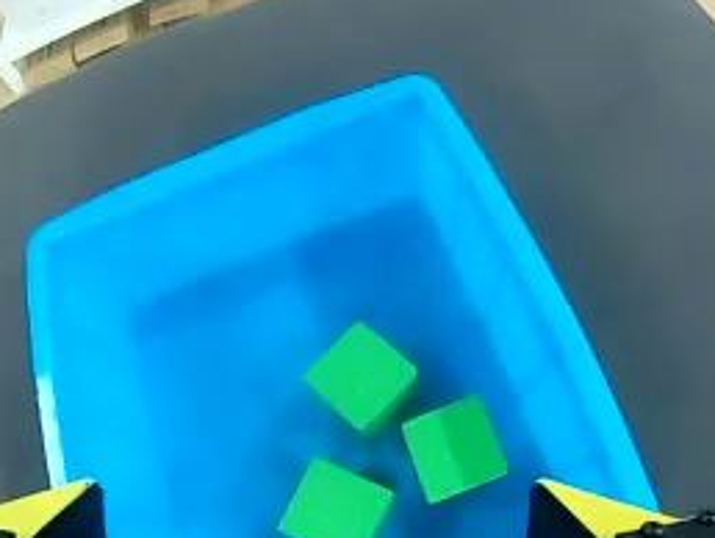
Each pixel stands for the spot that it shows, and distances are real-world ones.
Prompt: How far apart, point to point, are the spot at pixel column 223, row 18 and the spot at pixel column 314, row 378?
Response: ~0.260 m

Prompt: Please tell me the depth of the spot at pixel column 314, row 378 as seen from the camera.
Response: ~0.205 m

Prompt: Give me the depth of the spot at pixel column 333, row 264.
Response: ~0.257 m

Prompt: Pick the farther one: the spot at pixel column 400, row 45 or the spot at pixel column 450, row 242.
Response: the spot at pixel column 400, row 45

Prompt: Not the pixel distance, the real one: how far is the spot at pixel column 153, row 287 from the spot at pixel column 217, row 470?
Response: ~0.087 m

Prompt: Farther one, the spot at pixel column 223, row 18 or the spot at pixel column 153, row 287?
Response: the spot at pixel column 223, row 18

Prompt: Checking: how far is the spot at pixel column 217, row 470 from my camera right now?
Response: ~0.226 m

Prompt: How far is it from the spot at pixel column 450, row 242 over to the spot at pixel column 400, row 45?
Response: ~0.134 m

